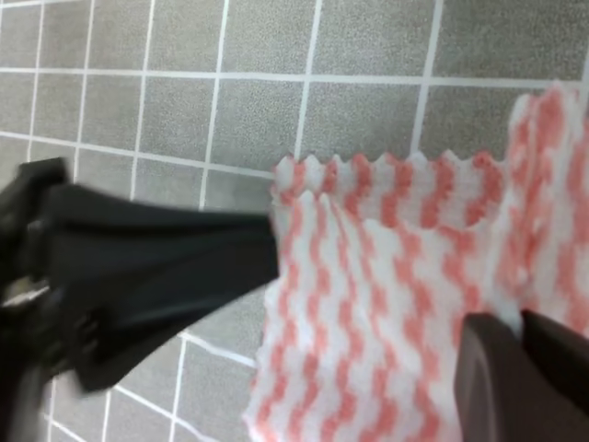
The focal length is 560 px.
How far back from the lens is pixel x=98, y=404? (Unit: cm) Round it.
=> 30 cm.
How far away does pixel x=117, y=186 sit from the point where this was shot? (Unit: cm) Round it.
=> 29 cm.
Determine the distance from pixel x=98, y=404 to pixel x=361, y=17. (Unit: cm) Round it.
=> 23 cm.
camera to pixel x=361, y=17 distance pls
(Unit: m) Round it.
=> 0.20 m.
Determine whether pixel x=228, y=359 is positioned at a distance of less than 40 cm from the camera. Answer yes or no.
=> Yes.
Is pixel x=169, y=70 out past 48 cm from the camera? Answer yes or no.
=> No.
